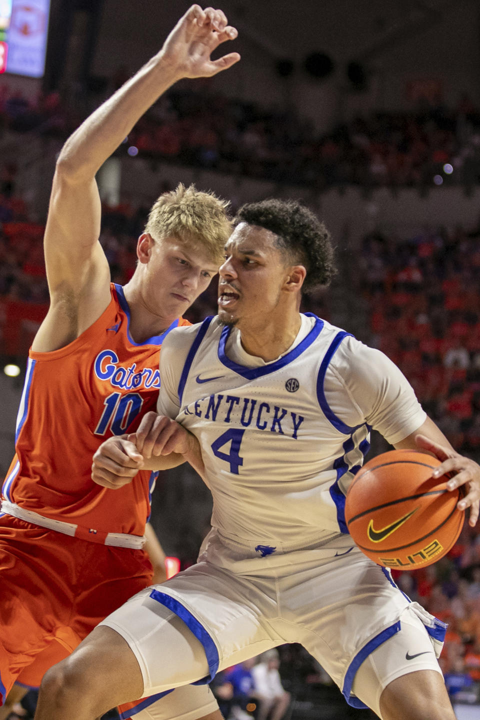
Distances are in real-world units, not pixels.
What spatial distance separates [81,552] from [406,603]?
1.27 metres

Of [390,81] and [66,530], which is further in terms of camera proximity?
[390,81]

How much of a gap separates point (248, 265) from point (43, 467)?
1.18 m

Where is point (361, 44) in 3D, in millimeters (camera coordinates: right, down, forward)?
(3073, -8003, 18047)

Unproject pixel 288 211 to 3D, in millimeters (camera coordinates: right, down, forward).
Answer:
(201, -612, 2932)

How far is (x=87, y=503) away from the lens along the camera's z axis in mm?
2889

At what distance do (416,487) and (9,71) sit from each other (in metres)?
14.9

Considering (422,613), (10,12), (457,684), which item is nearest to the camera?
(422,613)

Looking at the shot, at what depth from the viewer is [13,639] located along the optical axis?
264 centimetres

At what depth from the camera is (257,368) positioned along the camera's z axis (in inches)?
110

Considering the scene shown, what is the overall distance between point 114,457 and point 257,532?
2.11 ft

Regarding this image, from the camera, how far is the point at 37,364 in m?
2.95

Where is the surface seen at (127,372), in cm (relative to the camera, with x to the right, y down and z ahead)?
(-48, 5, 302)

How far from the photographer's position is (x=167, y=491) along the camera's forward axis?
1022 centimetres

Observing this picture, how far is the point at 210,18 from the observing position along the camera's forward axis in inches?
105

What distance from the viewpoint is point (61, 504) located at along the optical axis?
2881 millimetres

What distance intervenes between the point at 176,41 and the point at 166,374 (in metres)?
1.27

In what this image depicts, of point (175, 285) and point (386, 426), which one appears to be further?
point (175, 285)

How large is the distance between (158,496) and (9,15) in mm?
10083

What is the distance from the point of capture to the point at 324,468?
2719 millimetres

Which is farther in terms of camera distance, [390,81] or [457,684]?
[390,81]

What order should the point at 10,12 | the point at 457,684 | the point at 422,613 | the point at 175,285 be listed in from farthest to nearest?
1. the point at 10,12
2. the point at 457,684
3. the point at 175,285
4. the point at 422,613

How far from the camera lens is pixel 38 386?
296 cm
